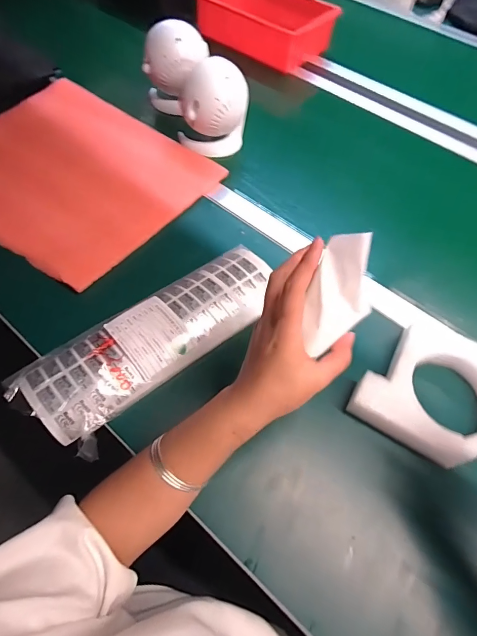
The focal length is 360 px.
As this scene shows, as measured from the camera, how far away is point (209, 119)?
0.596 metres

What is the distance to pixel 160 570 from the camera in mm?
459

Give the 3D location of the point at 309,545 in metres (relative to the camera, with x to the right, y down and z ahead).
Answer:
(0.070, 0.225, 0.366)

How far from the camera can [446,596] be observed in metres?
0.351

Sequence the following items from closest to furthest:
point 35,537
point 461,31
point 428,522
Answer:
point 35,537 → point 428,522 → point 461,31

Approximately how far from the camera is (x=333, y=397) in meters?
0.440

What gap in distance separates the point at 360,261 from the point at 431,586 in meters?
0.318

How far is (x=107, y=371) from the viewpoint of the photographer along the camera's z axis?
40.8 centimetres

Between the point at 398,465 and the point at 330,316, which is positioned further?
the point at 398,465

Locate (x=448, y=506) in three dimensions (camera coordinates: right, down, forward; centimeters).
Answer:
(22.7, 20.3, 39.9)

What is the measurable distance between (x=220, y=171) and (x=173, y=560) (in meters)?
0.586

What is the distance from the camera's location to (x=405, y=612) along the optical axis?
338mm

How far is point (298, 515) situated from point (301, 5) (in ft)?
3.738

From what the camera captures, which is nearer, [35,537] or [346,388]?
[35,537]

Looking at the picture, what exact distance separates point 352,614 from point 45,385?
373 millimetres

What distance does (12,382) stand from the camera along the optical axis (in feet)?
1.315

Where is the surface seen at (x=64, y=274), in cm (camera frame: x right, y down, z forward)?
(-23.5, -5.9, 48.9)

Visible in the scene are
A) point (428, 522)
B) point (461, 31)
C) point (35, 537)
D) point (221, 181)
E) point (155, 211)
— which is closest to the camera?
point (35, 537)

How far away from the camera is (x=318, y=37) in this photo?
830 mm

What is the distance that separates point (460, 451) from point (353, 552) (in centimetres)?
15.3

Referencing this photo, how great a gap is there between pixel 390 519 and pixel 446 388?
0.586 ft

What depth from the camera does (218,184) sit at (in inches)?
24.18

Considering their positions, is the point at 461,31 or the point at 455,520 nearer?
the point at 455,520
